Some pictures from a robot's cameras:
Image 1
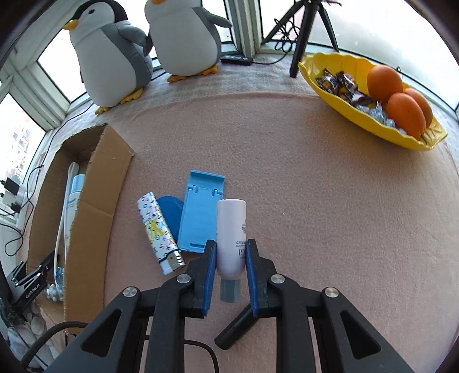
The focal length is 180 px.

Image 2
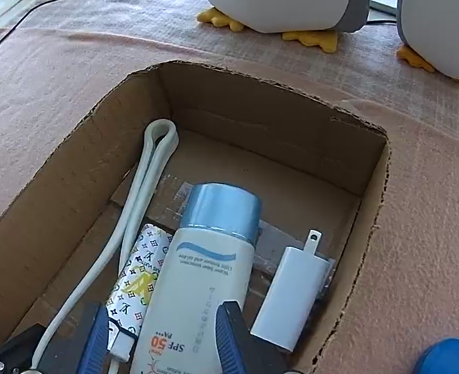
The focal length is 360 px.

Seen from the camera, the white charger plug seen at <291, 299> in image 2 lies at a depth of 16 cm.
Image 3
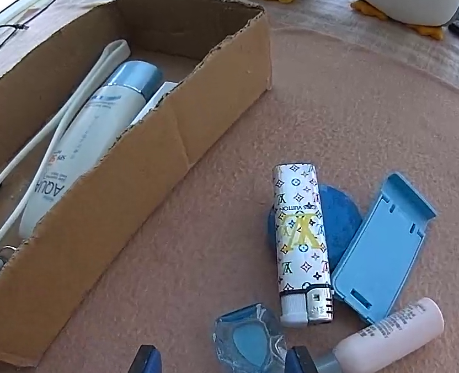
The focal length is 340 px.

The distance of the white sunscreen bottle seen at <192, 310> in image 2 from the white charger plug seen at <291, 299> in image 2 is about 5 cm.
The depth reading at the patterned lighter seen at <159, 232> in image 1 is 15 cm.
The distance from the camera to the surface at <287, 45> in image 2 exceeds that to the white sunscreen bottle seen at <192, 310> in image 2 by 17 cm.
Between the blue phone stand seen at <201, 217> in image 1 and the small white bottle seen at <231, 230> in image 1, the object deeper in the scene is the blue phone stand.
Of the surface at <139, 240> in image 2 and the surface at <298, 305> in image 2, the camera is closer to the surface at <298, 305> in image 2.
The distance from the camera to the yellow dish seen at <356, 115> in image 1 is 14 cm.
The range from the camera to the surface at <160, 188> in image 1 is 19 cm.
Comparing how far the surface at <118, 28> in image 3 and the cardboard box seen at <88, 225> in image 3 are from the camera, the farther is the surface at <118, 28> in image 3.
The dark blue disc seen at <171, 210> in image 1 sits 17 cm from the camera.
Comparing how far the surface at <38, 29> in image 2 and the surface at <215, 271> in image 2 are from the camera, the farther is the surface at <38, 29> in image 2.
